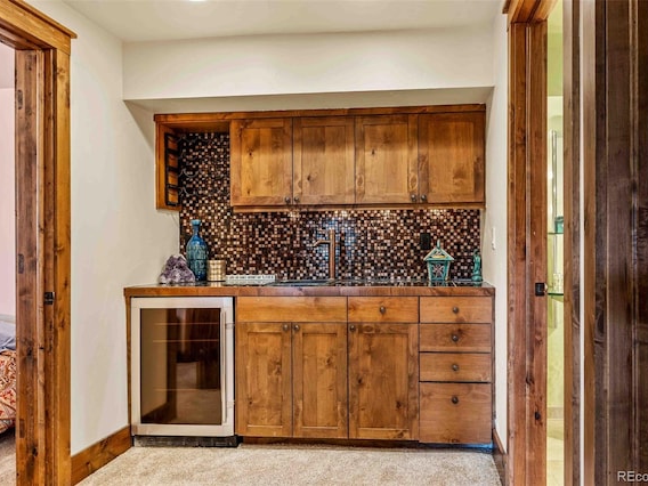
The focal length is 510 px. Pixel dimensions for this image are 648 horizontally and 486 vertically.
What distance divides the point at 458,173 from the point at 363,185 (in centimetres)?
60

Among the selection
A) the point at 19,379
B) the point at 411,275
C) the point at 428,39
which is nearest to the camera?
the point at 19,379

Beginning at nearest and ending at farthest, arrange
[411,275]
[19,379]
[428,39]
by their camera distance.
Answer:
[19,379] → [428,39] → [411,275]

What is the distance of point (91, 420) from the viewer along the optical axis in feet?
8.86

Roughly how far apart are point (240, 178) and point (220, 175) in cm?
41

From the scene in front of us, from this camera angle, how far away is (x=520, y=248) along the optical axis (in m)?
2.23

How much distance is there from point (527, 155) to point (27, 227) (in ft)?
7.59

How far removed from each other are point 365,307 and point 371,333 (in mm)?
155

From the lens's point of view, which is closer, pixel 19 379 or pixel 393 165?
pixel 19 379

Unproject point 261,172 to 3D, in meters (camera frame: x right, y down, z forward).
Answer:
(-0.41, -0.46, 3.33)

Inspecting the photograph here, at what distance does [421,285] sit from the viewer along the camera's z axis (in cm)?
297

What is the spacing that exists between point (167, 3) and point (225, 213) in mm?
1500

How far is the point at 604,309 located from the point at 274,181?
251 centimetres

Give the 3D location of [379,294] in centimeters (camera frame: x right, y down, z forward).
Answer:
(32, 30, 292)

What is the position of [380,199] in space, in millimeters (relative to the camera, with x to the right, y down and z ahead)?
(363, -282, 3266)

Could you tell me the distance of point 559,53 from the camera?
2.74m

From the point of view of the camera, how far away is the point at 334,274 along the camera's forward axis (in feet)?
11.6

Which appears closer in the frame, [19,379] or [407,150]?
[19,379]

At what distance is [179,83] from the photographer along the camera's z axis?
3035 mm

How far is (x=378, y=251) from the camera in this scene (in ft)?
11.7

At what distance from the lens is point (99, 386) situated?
2779 millimetres

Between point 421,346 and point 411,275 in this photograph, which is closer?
point 421,346

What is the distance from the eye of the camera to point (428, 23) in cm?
280
